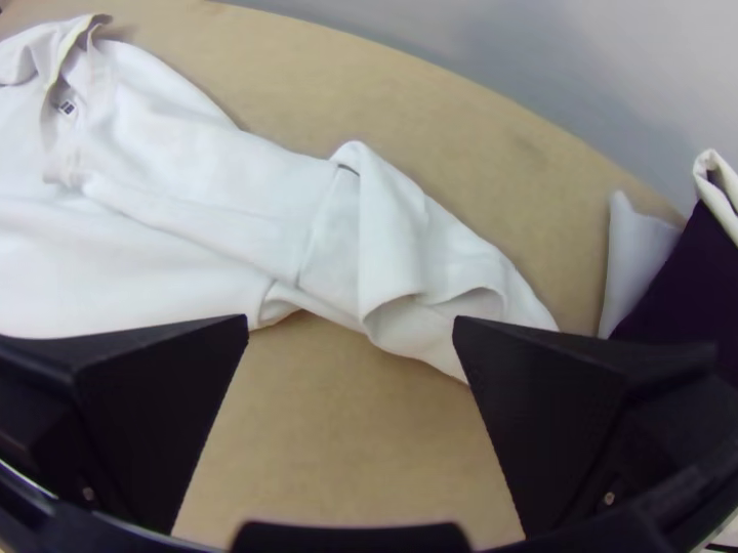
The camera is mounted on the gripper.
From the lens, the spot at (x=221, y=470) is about 15.1 cm away.
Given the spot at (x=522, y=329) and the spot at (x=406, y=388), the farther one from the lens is the spot at (x=406, y=388).
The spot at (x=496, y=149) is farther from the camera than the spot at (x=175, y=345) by 15.2 cm.
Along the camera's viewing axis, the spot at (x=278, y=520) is 14.8 cm out.
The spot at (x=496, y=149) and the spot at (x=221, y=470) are 25.7 cm apart.
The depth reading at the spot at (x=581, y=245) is 20.9 cm.
